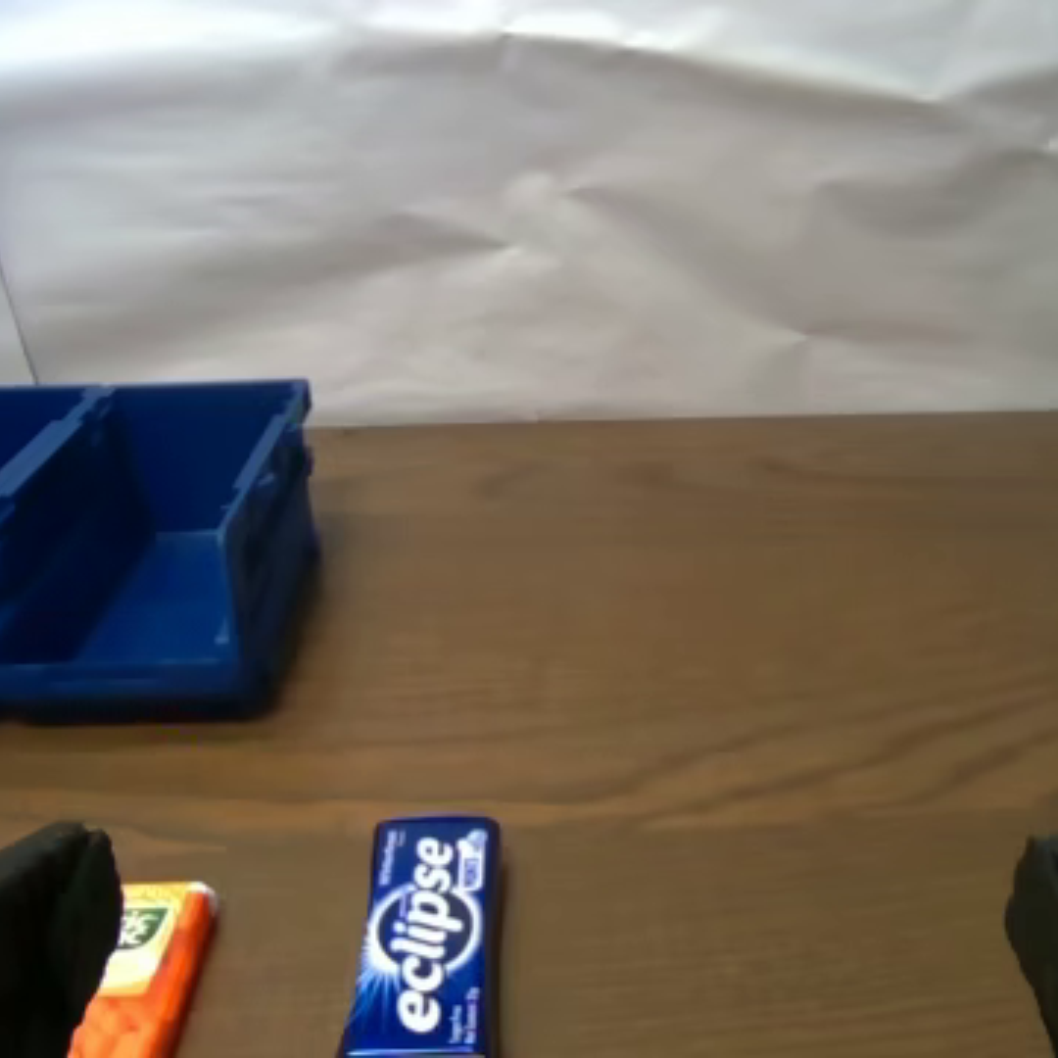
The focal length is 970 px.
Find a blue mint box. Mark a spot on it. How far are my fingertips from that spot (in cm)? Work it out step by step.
Where the fingertips would meet: pixel (576, 834), depth ≈ 9.9 cm
Blue mint box: pixel (433, 956), depth ≈ 25.6 cm
Forward = object depth - fingertip depth = 25.6 - 9.9 = 15.7 cm
Right of the fingertips ≈ -3.8 cm
Down from the fingertips ≈ 8.1 cm
Straight-line distance = sqrt(forward^2 + right^2 + down^2) = sqrt(15.7^2 + (-3.8)^2 + 8.1^2) = 18.1 cm
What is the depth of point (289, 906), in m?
0.296
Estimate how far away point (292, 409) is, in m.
0.420
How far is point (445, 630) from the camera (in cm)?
42.4
